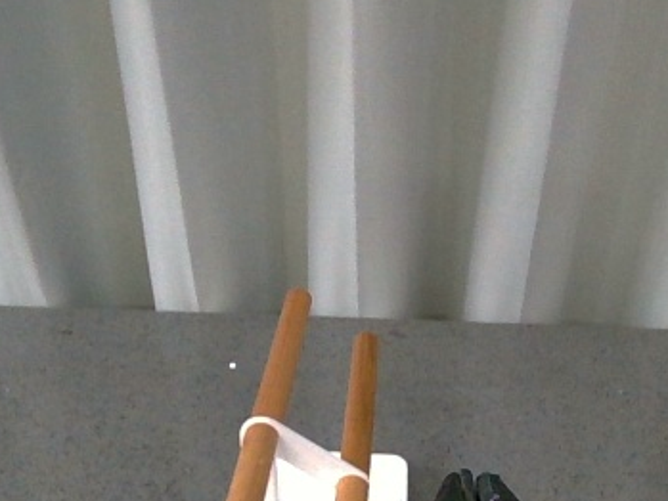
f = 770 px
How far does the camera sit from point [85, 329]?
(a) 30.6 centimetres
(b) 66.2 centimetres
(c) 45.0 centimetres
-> b
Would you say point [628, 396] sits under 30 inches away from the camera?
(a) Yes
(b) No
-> a
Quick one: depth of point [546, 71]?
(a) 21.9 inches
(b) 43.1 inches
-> a
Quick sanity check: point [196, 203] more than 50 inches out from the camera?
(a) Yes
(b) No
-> b
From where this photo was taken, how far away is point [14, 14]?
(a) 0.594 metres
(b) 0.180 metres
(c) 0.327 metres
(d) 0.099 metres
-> a
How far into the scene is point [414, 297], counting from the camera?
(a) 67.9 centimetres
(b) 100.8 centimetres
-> a
